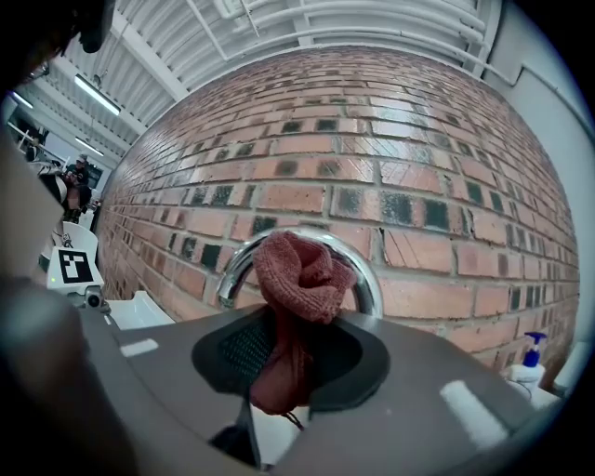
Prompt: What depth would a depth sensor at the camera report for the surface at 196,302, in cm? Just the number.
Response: 22.1

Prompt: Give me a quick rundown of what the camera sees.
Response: A reddish knitted item is bunched up in front of the camera, with a curved shiny metal piece behind it. A brick wall fills most of the background, with a white pump bottle on the right and a black-and-white square marker on the left. The white ceiling has exposed pipes and strip lights.

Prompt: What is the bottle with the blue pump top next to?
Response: It's next to the brick wall, over on the right side.

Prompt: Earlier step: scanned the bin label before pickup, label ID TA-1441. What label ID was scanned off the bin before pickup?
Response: The bin label ID was TA-1441.

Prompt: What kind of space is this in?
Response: It's an indoor workspace with a brick wall and a white ceiling with exposed pipes.

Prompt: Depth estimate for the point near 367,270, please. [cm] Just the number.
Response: 9.7

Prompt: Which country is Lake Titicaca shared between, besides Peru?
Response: Lake Titicaca is shared between Peru and Bolivia.

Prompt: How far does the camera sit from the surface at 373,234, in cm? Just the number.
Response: 17.9

